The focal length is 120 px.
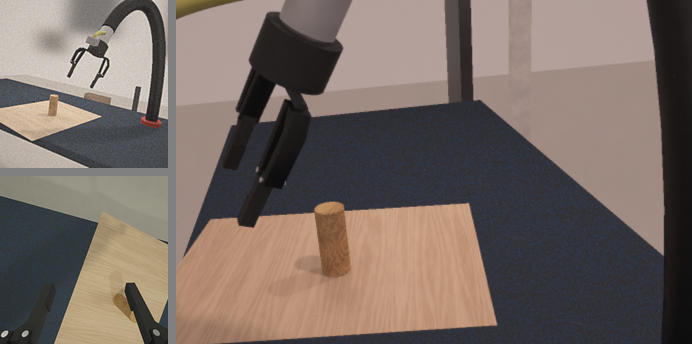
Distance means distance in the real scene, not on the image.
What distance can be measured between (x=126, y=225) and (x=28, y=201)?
0.94 metres

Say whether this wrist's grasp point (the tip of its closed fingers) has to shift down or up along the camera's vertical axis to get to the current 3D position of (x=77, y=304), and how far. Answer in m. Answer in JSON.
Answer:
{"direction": "down", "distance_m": 0.092}

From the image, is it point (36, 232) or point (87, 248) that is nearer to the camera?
point (36, 232)

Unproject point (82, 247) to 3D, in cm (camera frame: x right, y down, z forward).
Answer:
(-0.3, -3.3, 32.2)

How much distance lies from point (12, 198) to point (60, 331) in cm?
105.7

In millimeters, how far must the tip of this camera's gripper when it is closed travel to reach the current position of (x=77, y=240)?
197

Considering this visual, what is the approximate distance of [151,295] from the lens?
0.39 m

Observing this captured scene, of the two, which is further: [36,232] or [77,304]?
[77,304]

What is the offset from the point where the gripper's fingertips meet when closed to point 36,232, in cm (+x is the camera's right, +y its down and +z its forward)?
(-12.1, -9.9, 15.4)

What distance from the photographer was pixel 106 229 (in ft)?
1.08

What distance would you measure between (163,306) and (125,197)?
1.10 m

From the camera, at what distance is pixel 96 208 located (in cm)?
111.9

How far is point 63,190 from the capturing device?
104.3cm

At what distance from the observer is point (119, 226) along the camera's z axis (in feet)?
1.11

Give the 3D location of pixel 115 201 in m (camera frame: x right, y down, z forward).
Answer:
(0.313, -0.564, 1.153)

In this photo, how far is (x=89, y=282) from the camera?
1.098 feet

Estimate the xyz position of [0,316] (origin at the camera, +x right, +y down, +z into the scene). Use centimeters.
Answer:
(-19.7, 13.4, 29.6)

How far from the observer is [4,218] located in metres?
0.28

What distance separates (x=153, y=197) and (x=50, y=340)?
1513 millimetres

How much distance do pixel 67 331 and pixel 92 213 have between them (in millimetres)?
1012

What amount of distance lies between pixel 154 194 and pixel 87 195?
74.3 centimetres

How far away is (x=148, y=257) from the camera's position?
370 mm

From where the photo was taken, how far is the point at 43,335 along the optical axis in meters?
0.32
